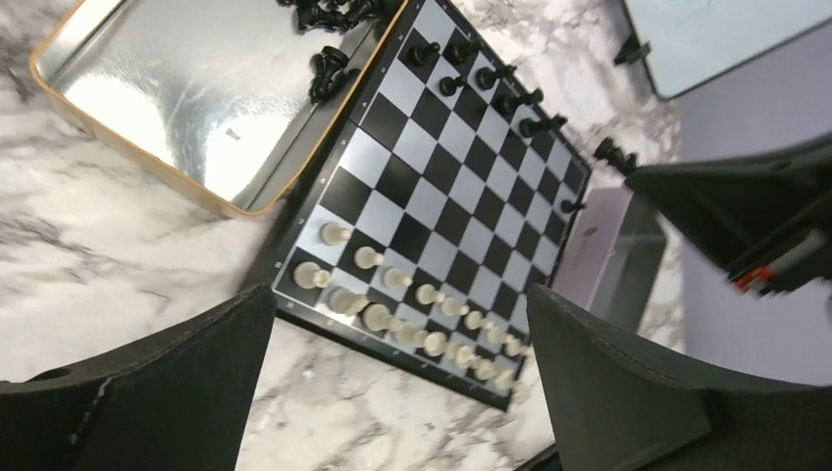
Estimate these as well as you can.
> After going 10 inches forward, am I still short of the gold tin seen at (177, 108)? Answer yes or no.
no
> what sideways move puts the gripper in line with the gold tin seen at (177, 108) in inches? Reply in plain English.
5.3 inches left, roughly.
